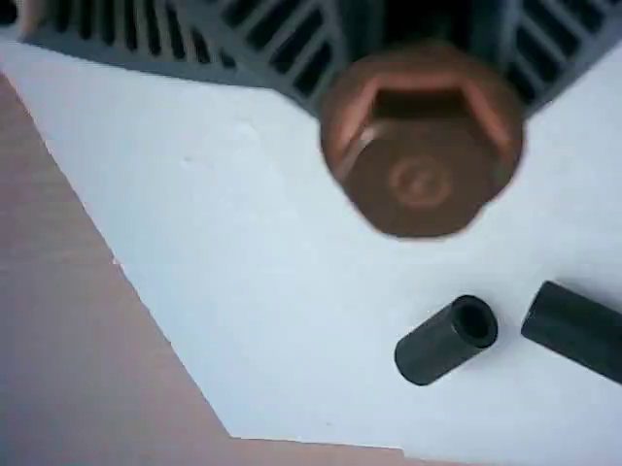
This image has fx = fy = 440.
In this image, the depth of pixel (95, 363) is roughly 18.1 cm.
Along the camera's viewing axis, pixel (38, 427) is 16.2 cm out.
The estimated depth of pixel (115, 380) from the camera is 18.2 cm.
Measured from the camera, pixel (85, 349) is 18.1 cm away.
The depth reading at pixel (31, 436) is 15.9 cm.
